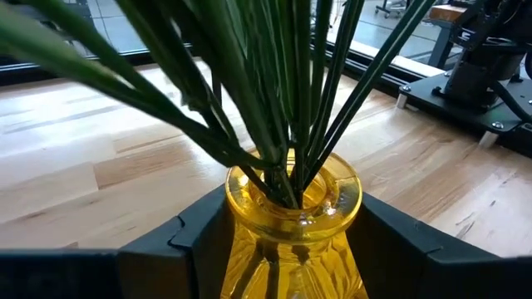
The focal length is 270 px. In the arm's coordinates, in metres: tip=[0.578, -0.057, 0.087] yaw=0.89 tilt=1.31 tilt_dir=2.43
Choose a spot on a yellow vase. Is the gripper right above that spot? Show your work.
Yellow vase: at (293, 235)
Going straight down, the gripper lands at: (272, 297)
Error right in the image ~ -0.003 m
Error up in the image ~ -0.023 m (as if seen from straight overhead; perspective puts the point's pixel above the landing spot)
Image right, in the arm's axes = (cos(yaw), sin(yaw)) = (cos(0.89), sin(0.89)) = (0.629, 0.777)
Image up, in the arm's axes = (-sin(yaw), cos(yaw)) = (-0.777, 0.629)
Move = error right * image right + error up * image up = -0.003 * (0.629, 0.777) + (-0.023) * (-0.777, 0.629) = (0.016, -0.017) m
Goal = tip + move = (0.578, -0.057) + (0.016, -0.017) = (0.594, -0.074) m
Distance to move = sqrt(0.016**2 + (-0.017)**2) = 0.023 m
Lined up (within 0.02 m)? 0.023 >= 0.02, so no
